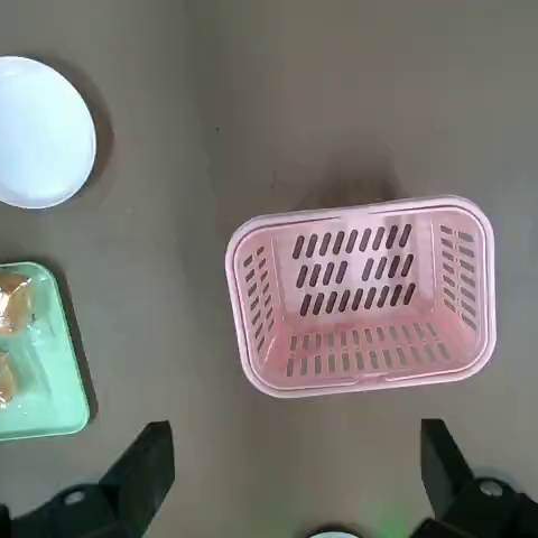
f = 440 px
Is the small pink basket more than 20 cm in width?
yes

